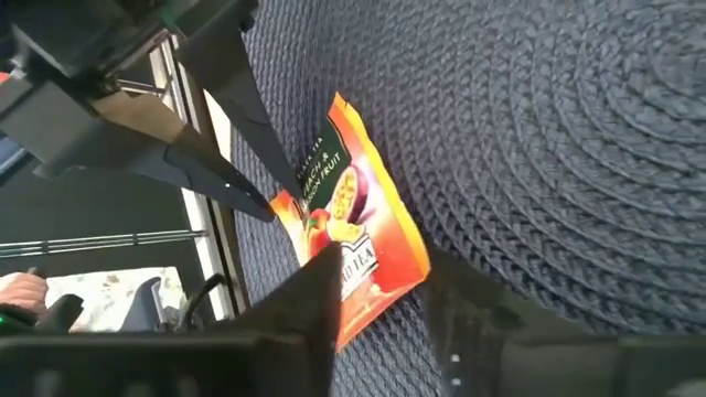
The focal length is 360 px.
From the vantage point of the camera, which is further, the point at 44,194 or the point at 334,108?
the point at 44,194

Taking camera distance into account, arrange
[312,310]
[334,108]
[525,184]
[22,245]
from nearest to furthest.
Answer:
[312,310]
[525,184]
[334,108]
[22,245]

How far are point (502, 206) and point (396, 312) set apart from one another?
0.05m

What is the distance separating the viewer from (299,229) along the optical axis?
0.15 meters

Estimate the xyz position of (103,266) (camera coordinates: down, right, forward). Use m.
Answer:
(0.314, -1.128, 1.602)

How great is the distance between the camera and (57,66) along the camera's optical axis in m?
0.10

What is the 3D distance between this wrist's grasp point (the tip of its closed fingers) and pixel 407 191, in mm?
22

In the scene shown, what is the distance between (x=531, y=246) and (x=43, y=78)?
150 millimetres

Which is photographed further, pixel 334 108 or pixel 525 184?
pixel 334 108

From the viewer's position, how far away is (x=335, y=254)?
9.3 centimetres

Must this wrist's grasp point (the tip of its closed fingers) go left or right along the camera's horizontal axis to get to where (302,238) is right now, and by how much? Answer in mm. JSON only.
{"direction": "left", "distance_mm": 31}

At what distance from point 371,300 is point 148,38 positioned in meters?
0.12

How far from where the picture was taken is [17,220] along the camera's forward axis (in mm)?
1539

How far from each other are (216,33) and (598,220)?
122 mm

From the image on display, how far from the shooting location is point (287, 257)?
6.28 inches

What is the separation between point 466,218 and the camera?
102mm

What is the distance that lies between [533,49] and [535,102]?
13 millimetres

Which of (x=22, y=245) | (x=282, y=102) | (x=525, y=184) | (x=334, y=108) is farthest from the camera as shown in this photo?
(x=22, y=245)

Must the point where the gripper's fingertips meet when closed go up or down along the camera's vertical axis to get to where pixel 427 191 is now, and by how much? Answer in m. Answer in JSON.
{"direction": "up", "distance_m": 0.020}

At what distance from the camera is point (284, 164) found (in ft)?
0.48

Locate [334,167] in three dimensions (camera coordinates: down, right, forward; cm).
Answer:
(-1.1, -0.7, 13.5)

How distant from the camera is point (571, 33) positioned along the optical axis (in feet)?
0.27

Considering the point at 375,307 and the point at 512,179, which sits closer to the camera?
the point at 512,179

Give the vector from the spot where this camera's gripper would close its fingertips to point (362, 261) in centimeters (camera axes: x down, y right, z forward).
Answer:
(0.3, -0.7, 1.2)

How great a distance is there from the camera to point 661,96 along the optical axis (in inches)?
2.86

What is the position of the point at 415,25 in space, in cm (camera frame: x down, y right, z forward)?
(-5.5, 2.0, 11.3)

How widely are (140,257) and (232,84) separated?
189.4 cm
